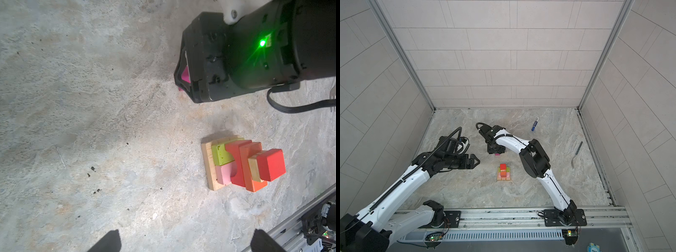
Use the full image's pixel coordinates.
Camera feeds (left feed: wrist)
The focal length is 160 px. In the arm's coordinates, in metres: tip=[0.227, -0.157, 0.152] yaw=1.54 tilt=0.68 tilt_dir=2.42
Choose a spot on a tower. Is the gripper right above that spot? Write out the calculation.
Tower: at (243, 163)
Going straight down, the gripper lands at: (135, 189)
Gap right in the picture ≈ 0.133 m
Gap up in the picture ≈ 0.031 m
Picture right, in the arm's axes = (cos(yaw), sin(yaw)) = (cos(1.54), sin(1.54)) = (0.031, 1.000)
Picture up, in the arm's axes = (-sin(yaw), cos(yaw)) = (-1.000, 0.031)
Move = gap right × picture right + gap up × picture up = 0.133 × (0.031, 1.000) + 0.031 × (-1.000, 0.031) = (-0.027, 0.134) m
Goal = tip + move = (0.227, -0.157) + (-0.027, 0.134) = (0.200, -0.023) m
Length of the move = √((-0.027)² + 0.134²) = 0.137 m
Lined up (within 0.02 m)? 0.137 ≥ 0.02, so no
